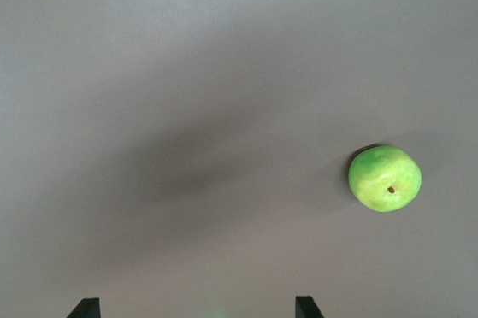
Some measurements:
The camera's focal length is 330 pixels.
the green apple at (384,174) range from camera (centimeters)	39.4
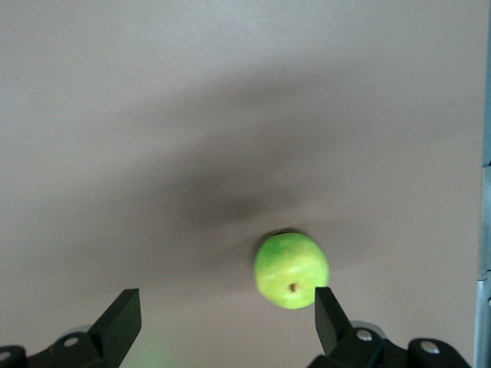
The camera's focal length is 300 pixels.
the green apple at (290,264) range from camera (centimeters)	31.2
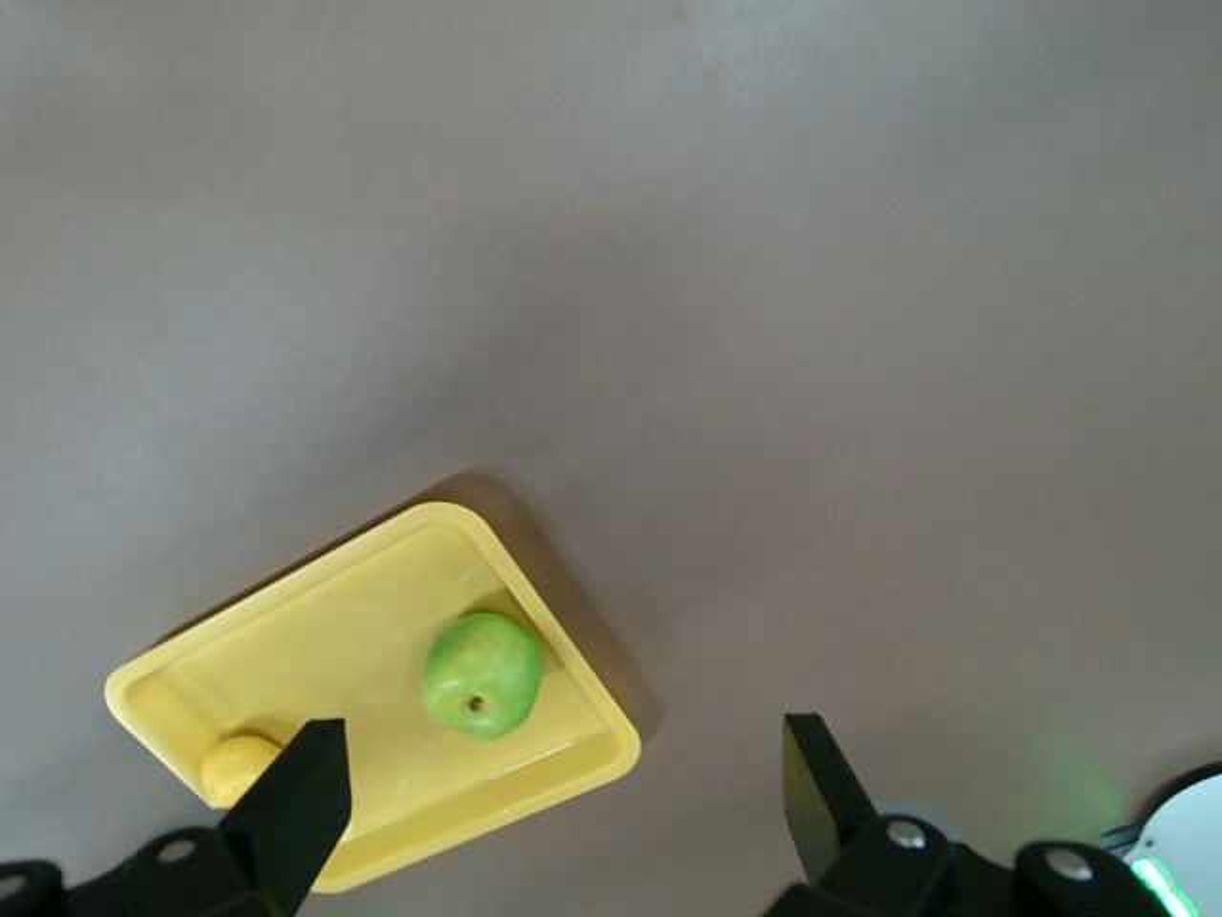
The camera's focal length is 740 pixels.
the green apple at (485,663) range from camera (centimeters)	48.2
